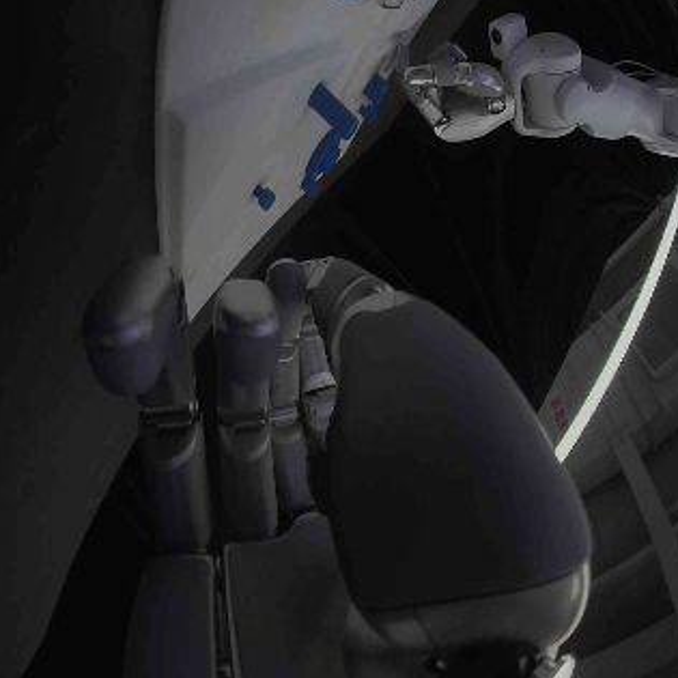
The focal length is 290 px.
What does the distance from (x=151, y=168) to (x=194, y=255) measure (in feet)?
0.205

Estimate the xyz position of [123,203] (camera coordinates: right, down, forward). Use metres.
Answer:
(-0.104, -0.051, 0.113)

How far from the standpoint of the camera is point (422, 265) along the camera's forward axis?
889 mm

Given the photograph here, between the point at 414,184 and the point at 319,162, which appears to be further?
the point at 414,184

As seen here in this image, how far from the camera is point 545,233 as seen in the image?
0.872m

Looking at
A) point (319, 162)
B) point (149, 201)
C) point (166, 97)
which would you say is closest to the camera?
point (166, 97)

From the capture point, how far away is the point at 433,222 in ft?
2.785

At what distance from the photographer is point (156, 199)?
5.11 inches

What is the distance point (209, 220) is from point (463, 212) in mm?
869

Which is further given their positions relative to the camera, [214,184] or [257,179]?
[257,179]

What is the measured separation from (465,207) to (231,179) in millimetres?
863

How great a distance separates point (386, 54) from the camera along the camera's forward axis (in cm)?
25.7

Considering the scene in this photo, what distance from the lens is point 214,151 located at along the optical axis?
122 mm

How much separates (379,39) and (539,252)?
3.219ft

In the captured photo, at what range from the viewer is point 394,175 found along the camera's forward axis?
2.614ft

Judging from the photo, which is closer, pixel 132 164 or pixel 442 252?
pixel 132 164

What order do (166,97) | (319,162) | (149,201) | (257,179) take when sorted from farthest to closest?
1. (319,162)
2. (257,179)
3. (149,201)
4. (166,97)

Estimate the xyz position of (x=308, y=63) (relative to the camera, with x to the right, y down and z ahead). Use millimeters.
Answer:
(-21, -129, 141)

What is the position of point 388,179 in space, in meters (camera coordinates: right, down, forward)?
(0.140, -0.377, 0.798)

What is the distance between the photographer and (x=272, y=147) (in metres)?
0.183

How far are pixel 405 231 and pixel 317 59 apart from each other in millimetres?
749

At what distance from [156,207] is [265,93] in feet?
0.247

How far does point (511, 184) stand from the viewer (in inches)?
31.74
